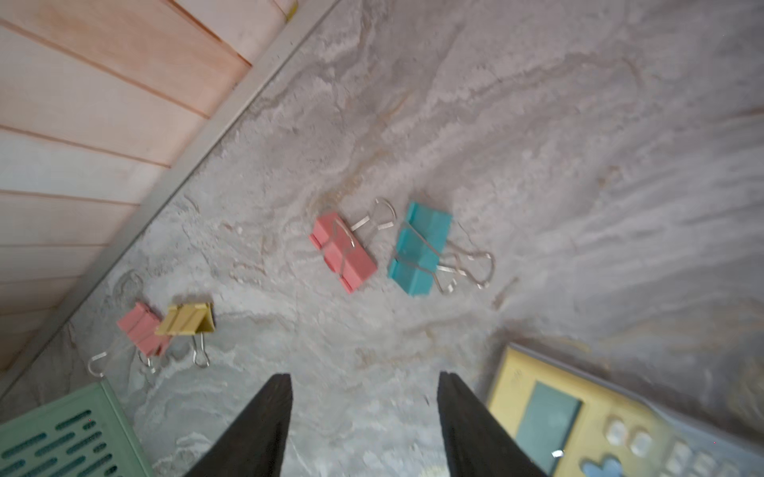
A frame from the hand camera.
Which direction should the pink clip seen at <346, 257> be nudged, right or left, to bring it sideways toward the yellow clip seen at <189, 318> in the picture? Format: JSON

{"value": "left"}

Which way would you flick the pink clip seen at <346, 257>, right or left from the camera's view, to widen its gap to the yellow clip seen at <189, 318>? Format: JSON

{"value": "right"}

